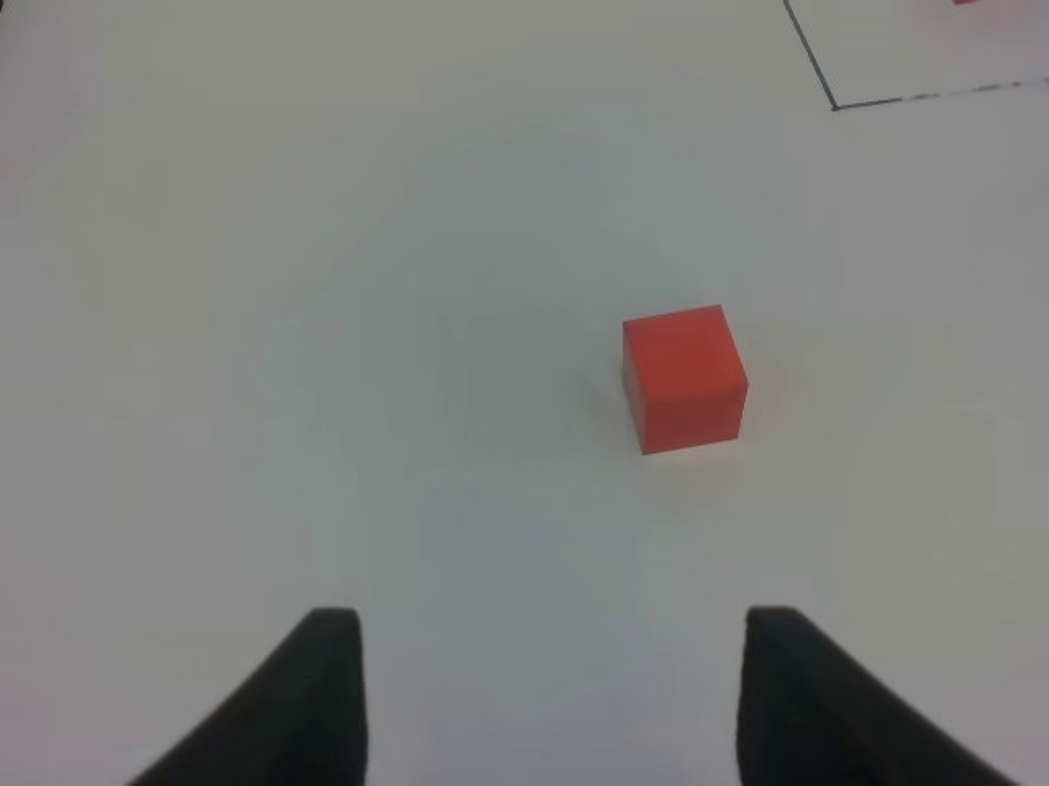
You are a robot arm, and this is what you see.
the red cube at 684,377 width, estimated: 4.8cm
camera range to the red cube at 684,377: 36.3cm
